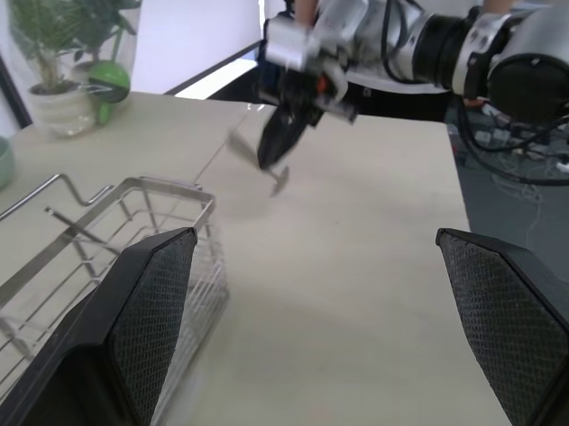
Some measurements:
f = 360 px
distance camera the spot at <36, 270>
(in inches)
9.4 in
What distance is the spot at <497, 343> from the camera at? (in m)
0.075 m
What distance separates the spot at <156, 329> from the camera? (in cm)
7.3 cm
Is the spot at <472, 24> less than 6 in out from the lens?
no
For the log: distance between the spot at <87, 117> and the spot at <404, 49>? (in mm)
574 mm
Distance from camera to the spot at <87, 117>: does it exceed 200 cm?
no
